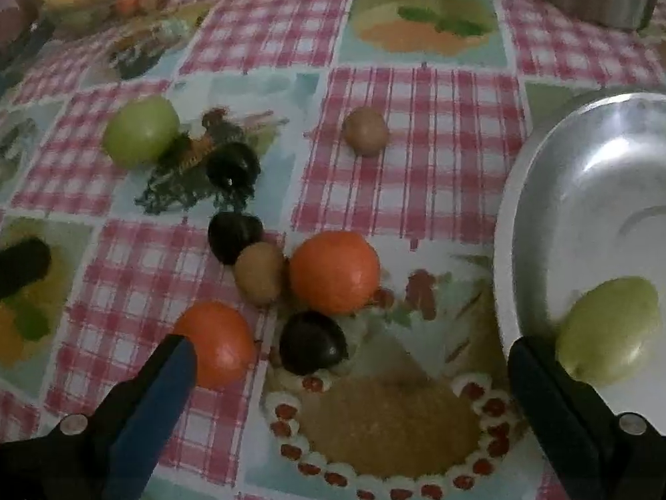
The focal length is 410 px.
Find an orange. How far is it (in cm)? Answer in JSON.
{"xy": [335, 272], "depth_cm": 15.4}
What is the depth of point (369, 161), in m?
0.21
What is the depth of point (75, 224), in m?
0.22
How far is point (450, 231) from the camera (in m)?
0.19
